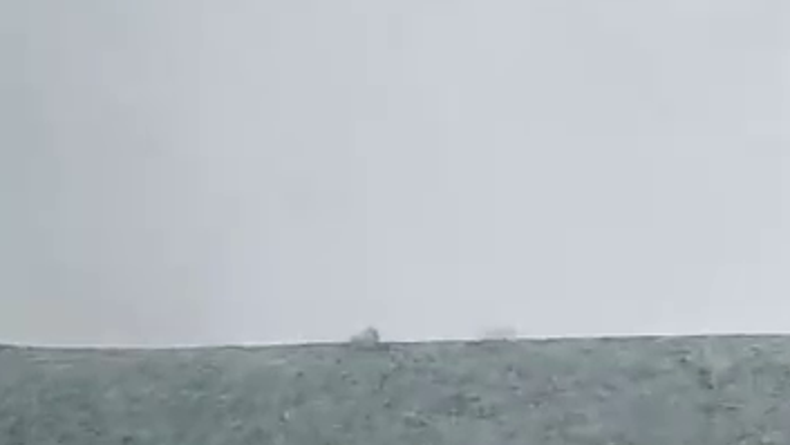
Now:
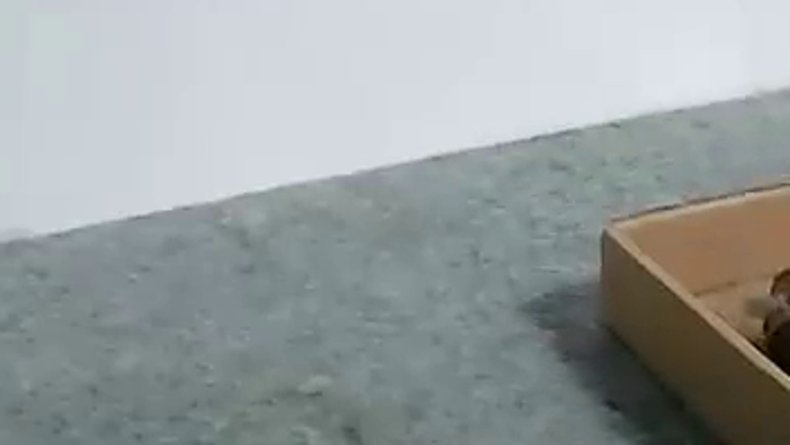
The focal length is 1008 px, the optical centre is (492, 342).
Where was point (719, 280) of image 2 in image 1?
out of view
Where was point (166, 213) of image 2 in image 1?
[632, 340]
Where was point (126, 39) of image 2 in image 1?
[641, 181]
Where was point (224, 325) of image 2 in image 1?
out of view
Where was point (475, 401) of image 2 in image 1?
out of view
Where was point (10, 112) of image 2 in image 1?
[528, 231]
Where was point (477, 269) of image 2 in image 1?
out of view
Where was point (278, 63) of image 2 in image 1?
[770, 221]
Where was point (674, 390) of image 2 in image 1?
out of view
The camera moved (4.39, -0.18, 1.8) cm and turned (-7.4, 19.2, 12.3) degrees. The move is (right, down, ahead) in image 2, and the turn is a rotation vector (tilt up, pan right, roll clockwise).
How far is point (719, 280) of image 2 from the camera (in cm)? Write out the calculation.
Match in image 1: out of view, so can't triangulate
Depth by eye: about 39.1 cm
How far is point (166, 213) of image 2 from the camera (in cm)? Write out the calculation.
Match in image 1: (632, 340)
Lens distortion: small
Corrected for the turn = (632, 340) rotated by (7.4, -19.2, -12.3) degrees = (274, 215)
Parallax in x = 274 - 166 = 108 px
Pixels from centre = 274 - 492 = -218 px
Depth = (focal length * move right - pixels from centre * move ahead) / parallax = (1008 * 4.39 - (-218) * 1.8) / 108 = (4425.12 - (-392.4)) / 108 = 4817.52 / 108 = 44.6 cm
